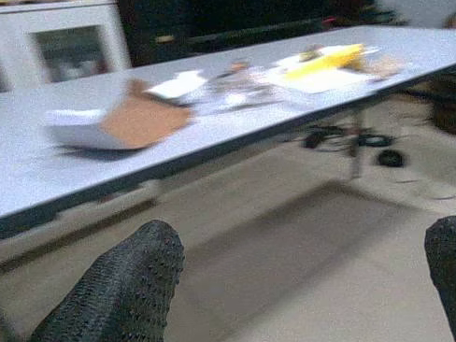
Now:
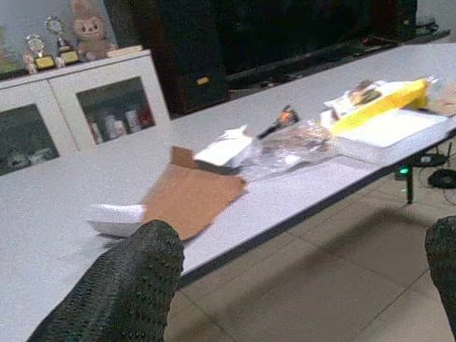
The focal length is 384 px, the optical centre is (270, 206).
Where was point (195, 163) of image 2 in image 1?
[149, 95]
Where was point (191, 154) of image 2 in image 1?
[145, 86]
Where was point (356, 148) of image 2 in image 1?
[294, 94]
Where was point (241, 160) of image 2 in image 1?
[193, 97]
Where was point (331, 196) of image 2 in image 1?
[266, 128]
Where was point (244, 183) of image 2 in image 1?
[193, 115]
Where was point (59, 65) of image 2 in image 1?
[13, 2]
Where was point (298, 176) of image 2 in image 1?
[242, 114]
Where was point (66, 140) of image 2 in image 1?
[19, 81]
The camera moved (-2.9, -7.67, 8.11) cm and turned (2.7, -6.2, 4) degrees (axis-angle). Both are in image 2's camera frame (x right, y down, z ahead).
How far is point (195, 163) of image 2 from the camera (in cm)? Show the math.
Same point in image 1: (149, 95)
Lens distortion: small
Without the rotation = (149, 95) rotated by (-2.7, 6.2, -4) degrees = (188, 124)
Shift in y = 124 − 163 = -39 px
Pixels from centre = 124 − 206 = -82 px
Depth = (focal length × move down − pixels from centre × move ahead) ÷ shift = (384 × (-7.67) − (-82) × 8.11) ÷ (-39) = (-2945.28 − (-665.02)) ÷ (-39) = -2280.26 ÷ (-39) = 58.5 cm
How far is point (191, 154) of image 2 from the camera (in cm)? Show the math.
Same point in image 1: (145, 86)
Lens distortion: small
Without the rotation = (145, 86) rotated by (-2.7, 6.2, -4) degrees = (184, 116)
Shift in y = 116 − 154 = -38 px
Pixels from centre = 116 − 206 = -90 px
Depth = (focal length × move down − pixels from centre × move ahead) ÷ shift = (384 × (-7.67) − (-90) × 8.11) ÷ (-38) = (-2945.28 − (-729.9)) ÷ (-38) = -2215.38 ÷ (-38) = 58.3 cm
